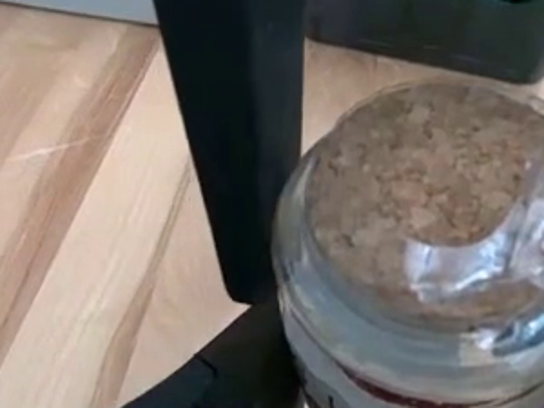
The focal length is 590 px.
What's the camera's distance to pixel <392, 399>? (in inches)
2.4 in
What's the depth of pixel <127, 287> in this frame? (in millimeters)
270 mm
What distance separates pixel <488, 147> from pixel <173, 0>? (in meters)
0.037 m
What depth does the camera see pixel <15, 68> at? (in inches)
14.6 in
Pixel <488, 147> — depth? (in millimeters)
61 mm
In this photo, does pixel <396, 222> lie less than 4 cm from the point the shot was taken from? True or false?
false
